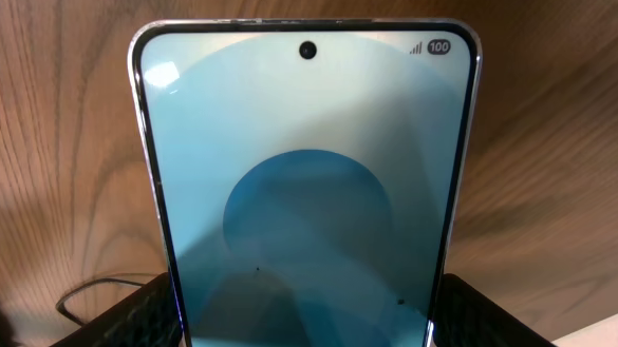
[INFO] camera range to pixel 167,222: 8.0 cm
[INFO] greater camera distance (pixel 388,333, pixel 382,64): pixel 388,333
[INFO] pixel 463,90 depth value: 7.3 cm
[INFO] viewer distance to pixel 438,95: 7.3 cm
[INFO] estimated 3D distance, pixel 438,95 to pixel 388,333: 6.6 cm
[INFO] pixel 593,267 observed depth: 35.2 cm
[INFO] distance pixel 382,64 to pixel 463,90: 1.8 cm
